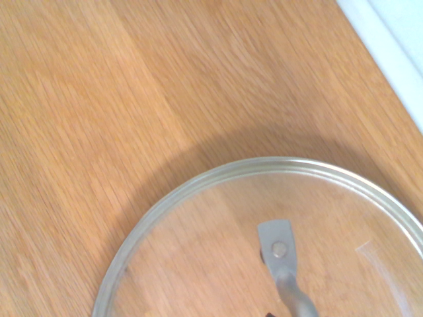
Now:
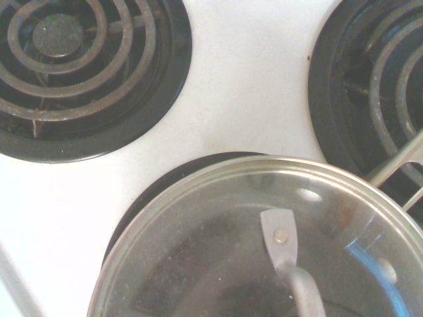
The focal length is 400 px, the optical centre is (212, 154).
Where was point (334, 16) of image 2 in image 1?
out of view
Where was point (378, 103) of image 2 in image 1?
out of view
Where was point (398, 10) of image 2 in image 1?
out of view
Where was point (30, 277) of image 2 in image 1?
out of view
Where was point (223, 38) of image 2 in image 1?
out of view
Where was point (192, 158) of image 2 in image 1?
out of view
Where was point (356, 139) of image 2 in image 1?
out of view
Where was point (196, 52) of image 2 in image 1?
out of view
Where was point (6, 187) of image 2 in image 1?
out of view
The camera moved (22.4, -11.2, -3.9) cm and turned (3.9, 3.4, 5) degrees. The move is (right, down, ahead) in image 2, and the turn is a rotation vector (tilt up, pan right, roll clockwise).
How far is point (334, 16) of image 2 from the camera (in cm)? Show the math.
In image 1: out of view, so can't triangulate
Depth: about 31.3 cm
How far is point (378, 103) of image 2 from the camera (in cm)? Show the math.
In image 1: out of view, so can't triangulate
Depth: about 28.2 cm
